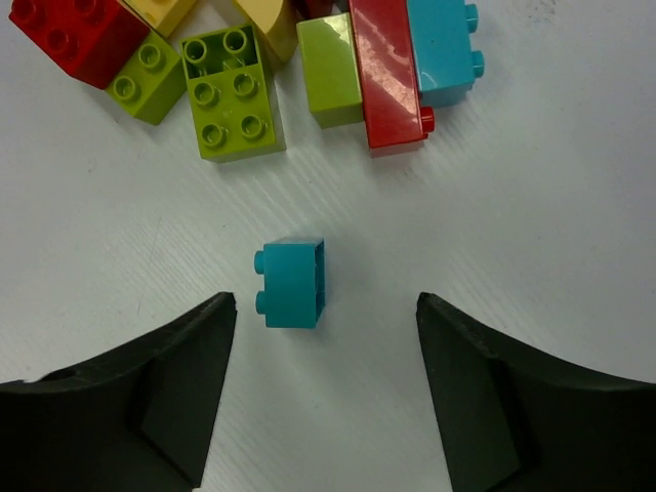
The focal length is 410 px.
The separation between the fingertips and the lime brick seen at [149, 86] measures 10.9 centimeters.
